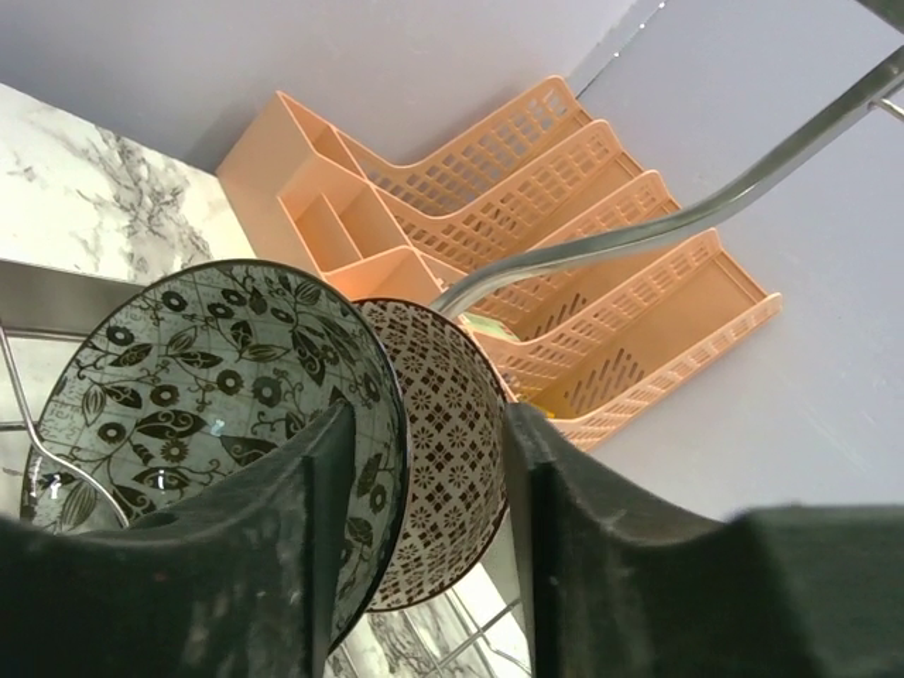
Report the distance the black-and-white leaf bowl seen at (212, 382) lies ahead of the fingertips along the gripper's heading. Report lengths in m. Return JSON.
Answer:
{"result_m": 0.030}
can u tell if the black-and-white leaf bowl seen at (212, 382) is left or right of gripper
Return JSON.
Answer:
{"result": "left"}
